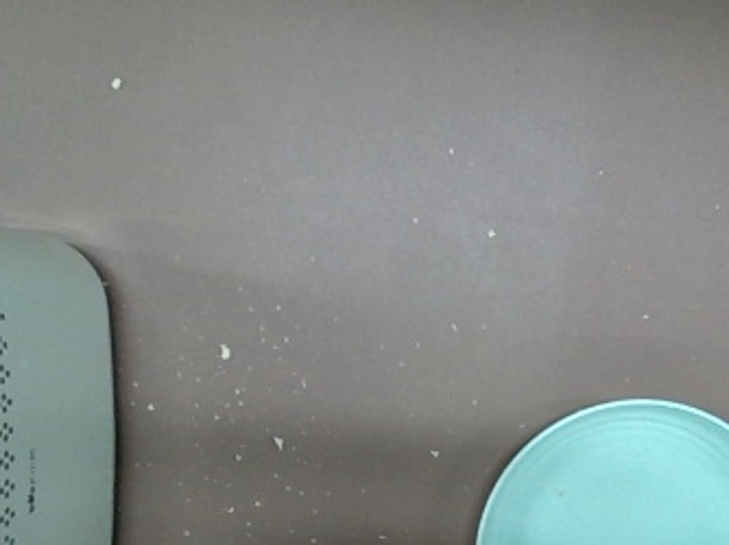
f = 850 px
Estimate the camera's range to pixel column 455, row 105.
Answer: 20.9 inches
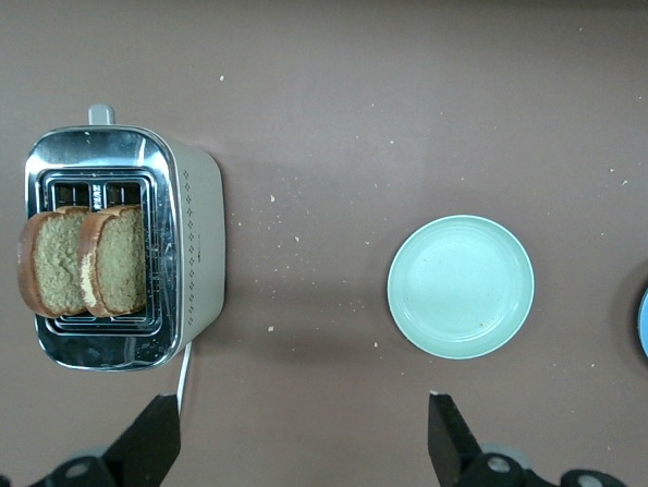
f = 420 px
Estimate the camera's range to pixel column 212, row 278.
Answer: 20.9 inches
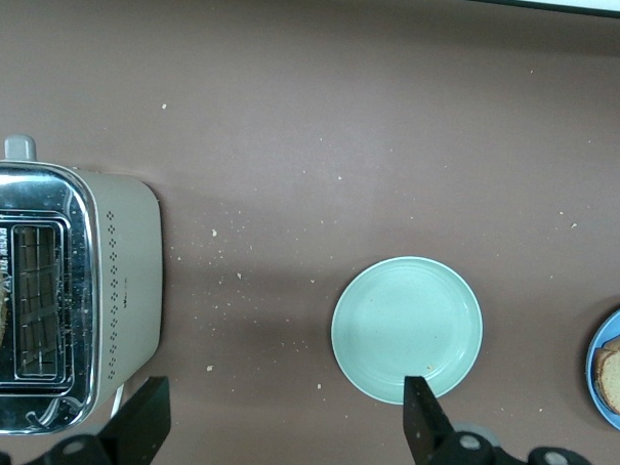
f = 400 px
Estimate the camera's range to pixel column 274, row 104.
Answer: 20.5 inches
